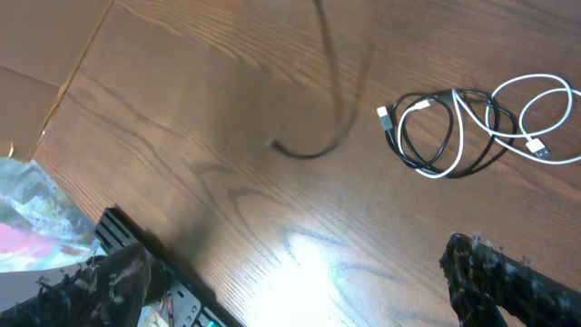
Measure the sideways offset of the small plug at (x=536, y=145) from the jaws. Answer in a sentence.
The sideways correction needed to align the end effector with the small plug at (x=536, y=145) is 30.1 centimetres to the right.
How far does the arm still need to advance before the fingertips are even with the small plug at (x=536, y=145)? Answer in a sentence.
Looking down the gripper's axis, the fingertips are behind the small plug at (x=536, y=145) by 26.3 centimetres.
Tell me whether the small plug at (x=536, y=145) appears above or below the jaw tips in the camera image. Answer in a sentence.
In the camera image, the small plug at (x=536, y=145) is above the jaw tips.
